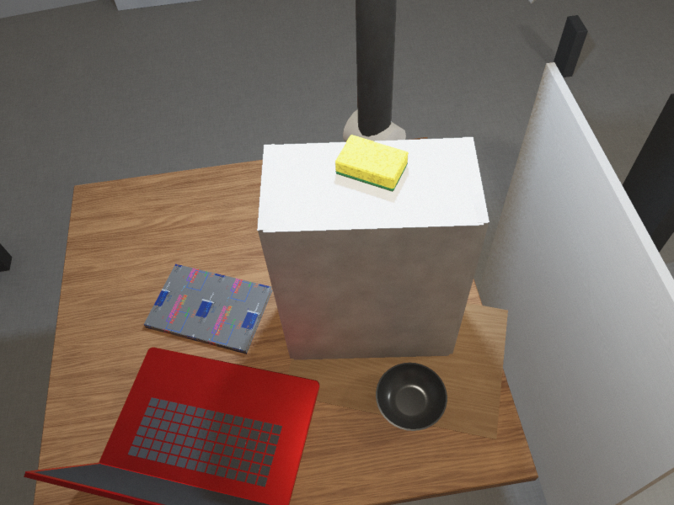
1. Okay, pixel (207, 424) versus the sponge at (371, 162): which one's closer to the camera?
The sponge at (371, 162)
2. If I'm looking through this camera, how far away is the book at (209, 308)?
1.270 m
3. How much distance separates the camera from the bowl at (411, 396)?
1.154 m
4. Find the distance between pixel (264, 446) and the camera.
1.103 m
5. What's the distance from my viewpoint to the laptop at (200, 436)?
1.119 m
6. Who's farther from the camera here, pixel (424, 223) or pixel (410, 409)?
Pixel (410, 409)
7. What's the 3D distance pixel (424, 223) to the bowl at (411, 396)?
0.441 m
